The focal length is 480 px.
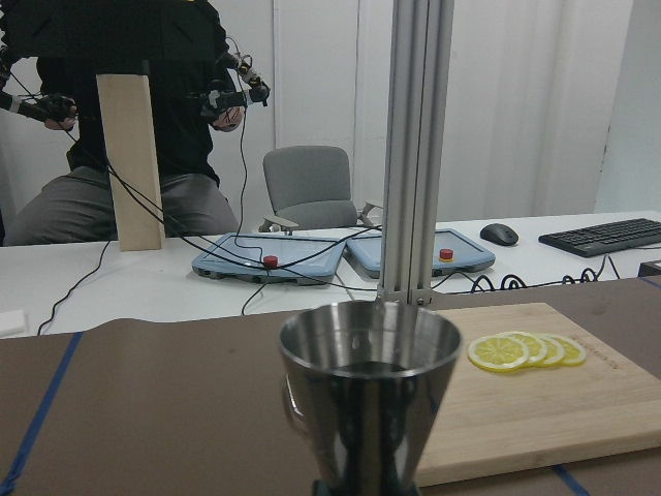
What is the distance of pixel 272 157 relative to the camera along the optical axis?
1.96 metres

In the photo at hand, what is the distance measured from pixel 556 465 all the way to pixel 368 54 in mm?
2348

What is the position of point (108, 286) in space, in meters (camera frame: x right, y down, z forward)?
(-0.434, 0.070, 0.937)

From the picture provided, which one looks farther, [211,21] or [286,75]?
[286,75]

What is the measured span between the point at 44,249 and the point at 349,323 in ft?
3.92

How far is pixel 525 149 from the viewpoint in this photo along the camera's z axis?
2.56m

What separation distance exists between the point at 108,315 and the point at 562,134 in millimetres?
2248

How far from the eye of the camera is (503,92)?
2.62 metres

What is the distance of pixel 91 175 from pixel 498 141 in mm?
2138

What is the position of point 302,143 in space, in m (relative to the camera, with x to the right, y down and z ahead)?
(-0.150, -0.554, 2.474)

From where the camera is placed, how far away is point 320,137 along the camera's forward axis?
248.8 centimetres

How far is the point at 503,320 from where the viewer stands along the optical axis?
1.844 feet

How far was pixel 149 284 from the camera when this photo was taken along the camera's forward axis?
95.0cm

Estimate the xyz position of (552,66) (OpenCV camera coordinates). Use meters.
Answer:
(1.085, -0.905, 2.355)

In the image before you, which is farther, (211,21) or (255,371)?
(211,21)

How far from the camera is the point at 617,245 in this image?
3.892 feet

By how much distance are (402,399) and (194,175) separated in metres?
1.44

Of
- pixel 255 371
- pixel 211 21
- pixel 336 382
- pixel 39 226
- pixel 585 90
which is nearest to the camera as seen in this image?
pixel 336 382

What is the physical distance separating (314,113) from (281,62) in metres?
0.29

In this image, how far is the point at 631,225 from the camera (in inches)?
52.85

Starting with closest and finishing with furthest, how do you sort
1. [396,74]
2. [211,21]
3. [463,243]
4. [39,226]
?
1. [396,74]
2. [211,21]
3. [463,243]
4. [39,226]

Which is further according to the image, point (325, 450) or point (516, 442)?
point (516, 442)

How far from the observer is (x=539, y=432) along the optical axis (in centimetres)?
38.2
